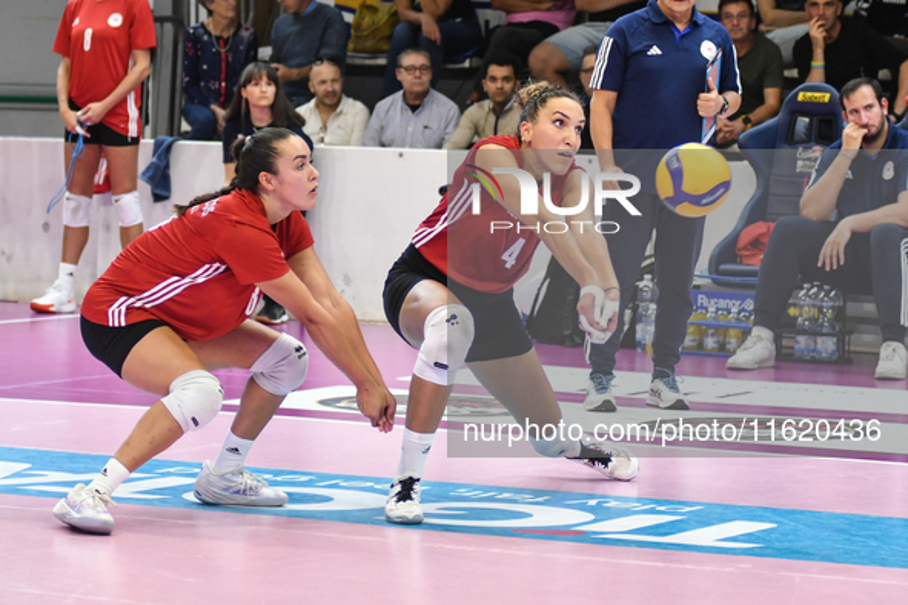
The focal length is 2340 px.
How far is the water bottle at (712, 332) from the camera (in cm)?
1505.5
